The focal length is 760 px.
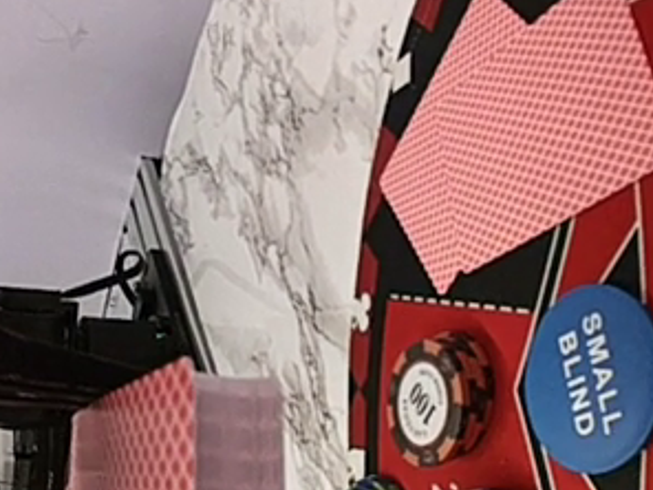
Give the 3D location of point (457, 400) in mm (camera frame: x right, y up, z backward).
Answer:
(39, -45, -219)

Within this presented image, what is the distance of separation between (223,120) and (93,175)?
24.0cm

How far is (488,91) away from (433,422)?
0.11m

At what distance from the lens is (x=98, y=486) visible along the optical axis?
12.2cm

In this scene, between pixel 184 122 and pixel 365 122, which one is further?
pixel 184 122

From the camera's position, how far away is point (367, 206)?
30.5cm

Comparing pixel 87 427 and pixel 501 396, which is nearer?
pixel 87 427

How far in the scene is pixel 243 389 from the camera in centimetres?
9.2

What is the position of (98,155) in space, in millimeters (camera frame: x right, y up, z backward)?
(-203, 80, -655)

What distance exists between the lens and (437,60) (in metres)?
0.27

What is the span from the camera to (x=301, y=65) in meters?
0.38

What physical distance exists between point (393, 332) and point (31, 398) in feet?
0.54

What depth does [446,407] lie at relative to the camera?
0.728ft

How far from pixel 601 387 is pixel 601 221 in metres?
0.04

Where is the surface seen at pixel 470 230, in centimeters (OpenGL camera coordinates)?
(4.7, 0.5, -24.3)

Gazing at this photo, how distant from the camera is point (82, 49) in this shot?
1.928 ft

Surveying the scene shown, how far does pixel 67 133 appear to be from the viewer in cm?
63.2

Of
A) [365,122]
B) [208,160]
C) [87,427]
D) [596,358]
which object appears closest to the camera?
[87,427]

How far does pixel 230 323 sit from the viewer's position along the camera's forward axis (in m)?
0.43

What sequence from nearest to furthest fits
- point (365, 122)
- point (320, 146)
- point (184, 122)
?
point (365, 122), point (320, 146), point (184, 122)

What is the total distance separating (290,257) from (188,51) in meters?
0.32

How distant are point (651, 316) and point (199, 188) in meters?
0.38

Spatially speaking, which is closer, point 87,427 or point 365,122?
point 87,427
